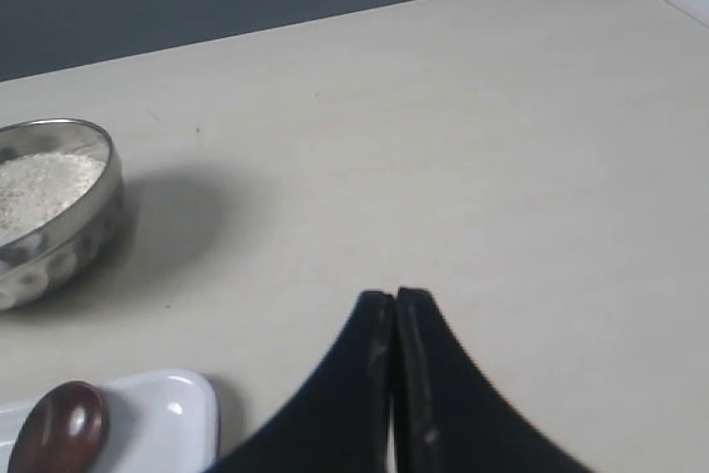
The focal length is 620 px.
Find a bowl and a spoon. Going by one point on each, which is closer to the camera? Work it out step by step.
Bowl: pixel (43, 257), depth ≈ 32.8 cm
Spoon: pixel (61, 440), depth ≈ 27.8 cm
Compare the depths: 27.8 < 32.8
Closer: spoon
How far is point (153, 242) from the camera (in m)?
0.407
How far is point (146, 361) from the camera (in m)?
0.331
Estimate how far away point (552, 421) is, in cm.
27.8
